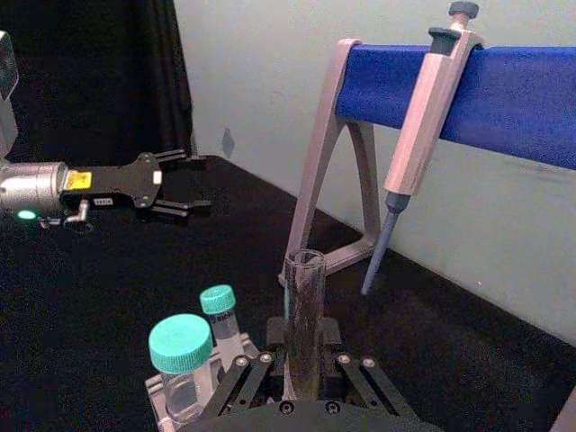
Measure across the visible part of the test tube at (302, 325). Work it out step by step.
Real size ≈ 1.3 cm
Edge pixels: (286, 325), (319, 325)
Apparent size = 319 - 286 = 33 px
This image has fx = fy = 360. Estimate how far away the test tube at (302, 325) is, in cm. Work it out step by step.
Distance from the camera = focal length × real size / apparent size = 360 × 1.3 / 33 = 14.2 cm
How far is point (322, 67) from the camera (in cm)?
53.7
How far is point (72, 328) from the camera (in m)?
0.371
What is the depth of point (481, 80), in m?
0.246
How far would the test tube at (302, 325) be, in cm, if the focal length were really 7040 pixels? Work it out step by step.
Distance from the camera = focal length × real size / apparent size = 7040 × 1.3 / 33 = 277.3 cm
